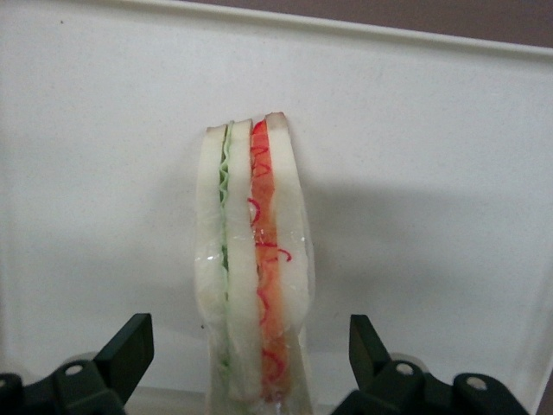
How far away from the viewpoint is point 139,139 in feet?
0.64

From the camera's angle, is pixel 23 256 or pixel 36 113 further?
pixel 23 256

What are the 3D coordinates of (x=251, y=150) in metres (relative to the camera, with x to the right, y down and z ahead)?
(-0.015, -0.032, 0.177)

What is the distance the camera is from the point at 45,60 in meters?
0.18

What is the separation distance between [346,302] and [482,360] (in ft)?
0.35

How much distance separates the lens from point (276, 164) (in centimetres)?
17.1

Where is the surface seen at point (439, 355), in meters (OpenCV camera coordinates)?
(0.111, 0.099, 0.229)

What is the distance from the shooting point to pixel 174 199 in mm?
205

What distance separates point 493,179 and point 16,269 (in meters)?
0.30

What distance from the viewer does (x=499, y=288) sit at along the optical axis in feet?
0.71

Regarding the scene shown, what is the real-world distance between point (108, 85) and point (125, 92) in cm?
1.0

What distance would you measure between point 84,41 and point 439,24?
0.19m

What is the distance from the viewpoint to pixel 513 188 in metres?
0.20

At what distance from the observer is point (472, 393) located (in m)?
0.09

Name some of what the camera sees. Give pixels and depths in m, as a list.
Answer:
- sandwich (253,260): 0.146 m

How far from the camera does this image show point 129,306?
223mm

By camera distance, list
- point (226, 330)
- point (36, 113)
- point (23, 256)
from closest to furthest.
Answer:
point (226, 330)
point (36, 113)
point (23, 256)

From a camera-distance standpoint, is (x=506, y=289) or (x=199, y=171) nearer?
(x=199, y=171)
